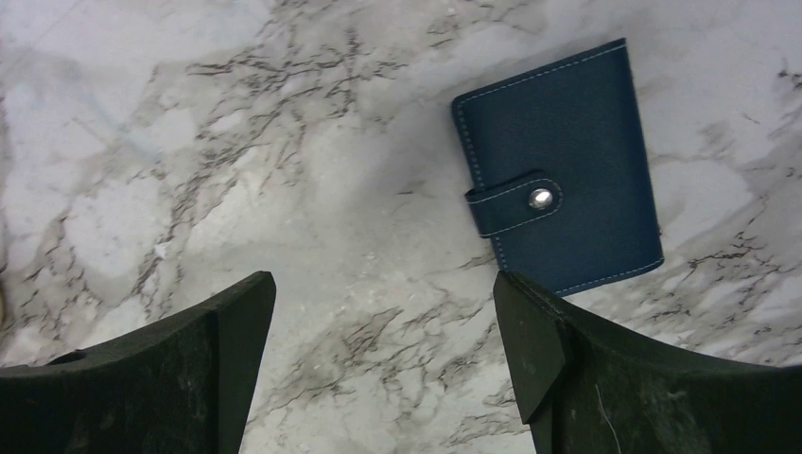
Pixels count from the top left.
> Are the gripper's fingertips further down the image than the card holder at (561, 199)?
yes
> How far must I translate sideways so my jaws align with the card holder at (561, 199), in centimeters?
right by 7.6
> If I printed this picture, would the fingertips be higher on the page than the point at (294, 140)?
no
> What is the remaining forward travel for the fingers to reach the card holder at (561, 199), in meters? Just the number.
0.042
